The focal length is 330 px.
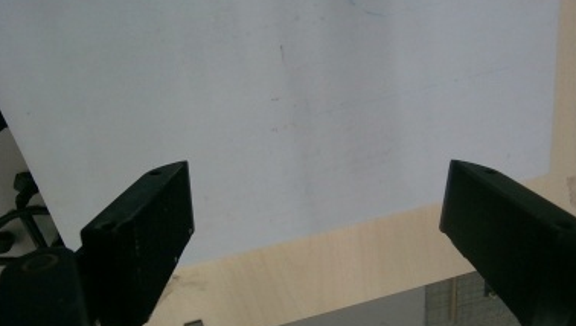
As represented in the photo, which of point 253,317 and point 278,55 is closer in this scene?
point 278,55

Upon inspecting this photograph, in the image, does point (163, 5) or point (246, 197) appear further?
point (246, 197)

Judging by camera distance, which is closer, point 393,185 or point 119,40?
point 119,40

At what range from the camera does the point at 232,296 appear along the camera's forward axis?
35.8 cm

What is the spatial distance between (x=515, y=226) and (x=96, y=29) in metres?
0.300

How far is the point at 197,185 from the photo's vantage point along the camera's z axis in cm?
30.8

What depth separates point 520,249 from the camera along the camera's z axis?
0.073m

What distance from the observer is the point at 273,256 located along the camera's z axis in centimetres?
35.1

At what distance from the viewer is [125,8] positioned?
0.849 feet

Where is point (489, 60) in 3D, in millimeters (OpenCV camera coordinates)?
(193, -98, 314)

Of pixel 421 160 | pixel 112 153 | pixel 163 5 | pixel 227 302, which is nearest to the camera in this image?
pixel 163 5

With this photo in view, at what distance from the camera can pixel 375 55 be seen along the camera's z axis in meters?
0.297

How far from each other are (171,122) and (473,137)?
0.294 m

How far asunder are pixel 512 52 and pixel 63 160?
425 millimetres

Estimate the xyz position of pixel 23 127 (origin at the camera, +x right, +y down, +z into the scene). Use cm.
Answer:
(-22.0, -3.0, 27.3)

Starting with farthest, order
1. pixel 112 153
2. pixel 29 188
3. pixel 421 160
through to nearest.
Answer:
1. pixel 29 188
2. pixel 421 160
3. pixel 112 153

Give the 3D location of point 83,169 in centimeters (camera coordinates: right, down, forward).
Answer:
(-18.1, 0.6, 29.0)

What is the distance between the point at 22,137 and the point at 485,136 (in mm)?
429

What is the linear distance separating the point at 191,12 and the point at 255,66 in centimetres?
6.6

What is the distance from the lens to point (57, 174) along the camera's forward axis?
28.8 cm

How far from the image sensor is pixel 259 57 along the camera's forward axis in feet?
0.931

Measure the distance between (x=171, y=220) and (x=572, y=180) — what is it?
0.458 m

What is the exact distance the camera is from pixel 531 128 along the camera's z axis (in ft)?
1.121
